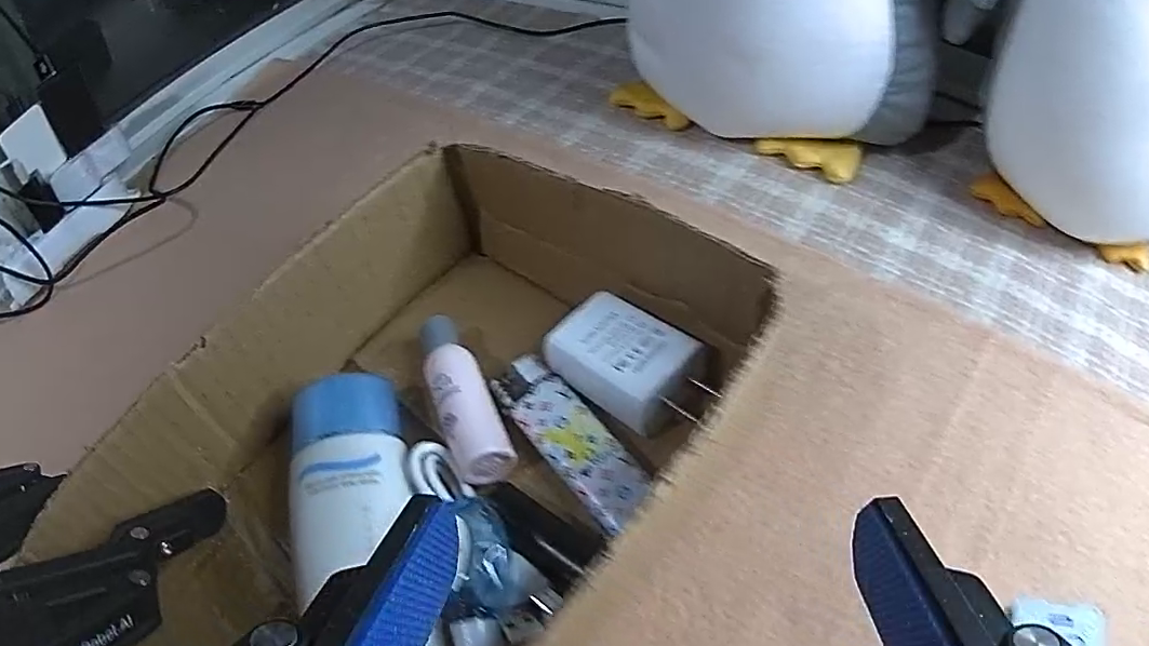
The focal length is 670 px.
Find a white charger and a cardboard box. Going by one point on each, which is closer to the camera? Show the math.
White charger: at (629, 359), depth ≈ 22.8 cm
Cardboard box: at (391, 240), depth ≈ 26.6 cm
Comparison: 22.8 < 26.6
Closer to the camera: white charger
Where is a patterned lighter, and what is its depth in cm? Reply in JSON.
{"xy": [586, 445], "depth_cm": 22.2}
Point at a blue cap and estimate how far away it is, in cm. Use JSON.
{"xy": [346, 408], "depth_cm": 22.1}
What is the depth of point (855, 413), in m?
0.243
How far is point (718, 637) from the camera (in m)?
0.195
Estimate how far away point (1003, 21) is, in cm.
27.1
